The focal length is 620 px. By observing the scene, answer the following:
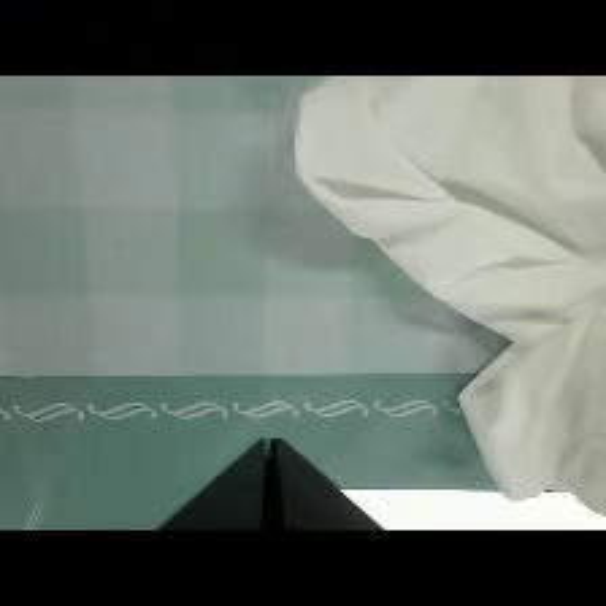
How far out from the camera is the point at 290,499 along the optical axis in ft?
0.489

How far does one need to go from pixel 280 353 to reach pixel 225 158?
0.098 meters

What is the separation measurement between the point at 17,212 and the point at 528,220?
0.779ft

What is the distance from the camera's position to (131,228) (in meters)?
0.286

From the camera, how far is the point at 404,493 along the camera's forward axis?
1.136 ft

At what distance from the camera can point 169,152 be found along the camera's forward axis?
27.6 cm

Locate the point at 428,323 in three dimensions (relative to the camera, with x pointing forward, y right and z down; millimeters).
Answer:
(314, 84, -7)

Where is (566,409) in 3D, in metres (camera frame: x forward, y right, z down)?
(0.312, 0.152, 0.037)

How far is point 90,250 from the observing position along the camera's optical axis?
0.947 ft

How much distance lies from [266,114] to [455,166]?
0.302 feet

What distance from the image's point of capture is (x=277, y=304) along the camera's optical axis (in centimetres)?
30.4

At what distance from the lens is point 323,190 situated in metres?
0.286

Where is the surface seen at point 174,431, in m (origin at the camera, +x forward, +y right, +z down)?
(0.323, -0.046, 0.050)

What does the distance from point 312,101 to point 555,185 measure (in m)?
0.121

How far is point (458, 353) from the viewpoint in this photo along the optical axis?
1.048 feet

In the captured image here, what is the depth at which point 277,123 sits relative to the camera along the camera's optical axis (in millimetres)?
274

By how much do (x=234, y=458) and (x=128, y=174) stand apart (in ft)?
0.506

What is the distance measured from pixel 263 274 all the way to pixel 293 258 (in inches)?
0.64
